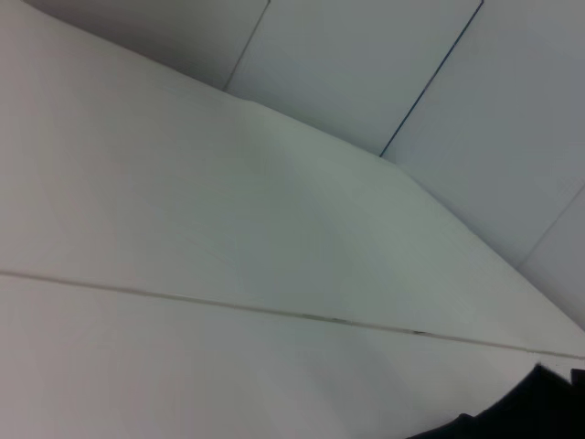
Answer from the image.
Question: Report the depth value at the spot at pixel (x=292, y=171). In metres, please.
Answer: 0.725 m

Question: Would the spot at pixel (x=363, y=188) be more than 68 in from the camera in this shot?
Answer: no

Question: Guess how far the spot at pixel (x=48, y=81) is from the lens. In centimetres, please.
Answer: 54.0 cm

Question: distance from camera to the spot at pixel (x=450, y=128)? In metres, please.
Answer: 1.105 m

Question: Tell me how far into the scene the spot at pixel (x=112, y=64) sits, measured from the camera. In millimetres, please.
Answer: 702 mm

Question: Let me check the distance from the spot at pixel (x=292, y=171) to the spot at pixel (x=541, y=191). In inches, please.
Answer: 18.9 in

